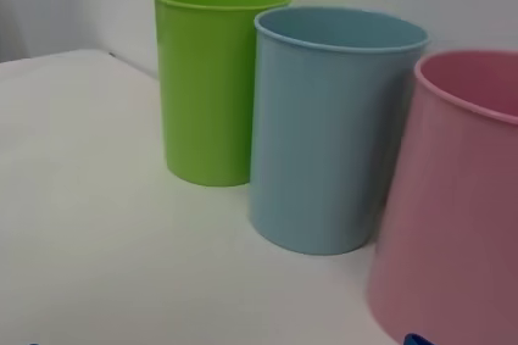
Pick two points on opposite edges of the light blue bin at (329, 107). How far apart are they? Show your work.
Actual size ≈ 26.3 cm
Opposite edges: (334, 253), (341, 8)
Size in the image = √((341 − 334)² + (253 − 8)²) = 245 px
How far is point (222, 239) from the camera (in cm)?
53.8
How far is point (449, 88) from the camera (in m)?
0.400
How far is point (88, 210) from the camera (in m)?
0.574
